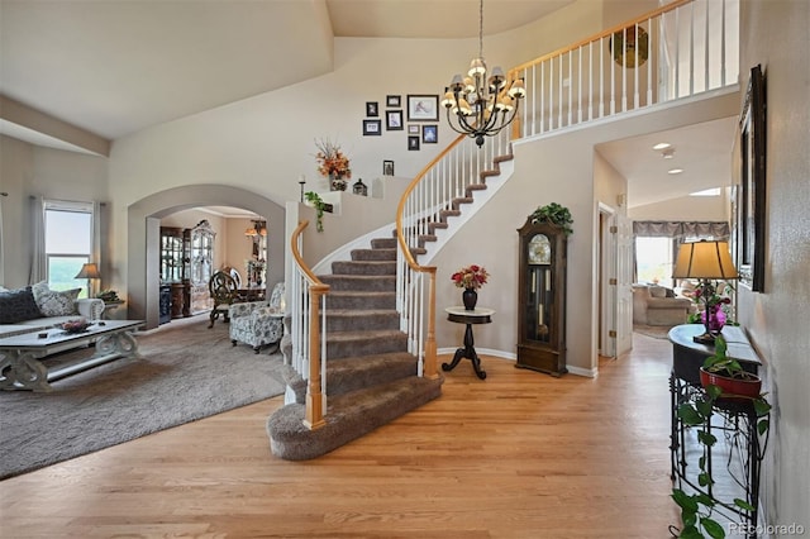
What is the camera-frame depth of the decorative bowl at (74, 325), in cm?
398.0
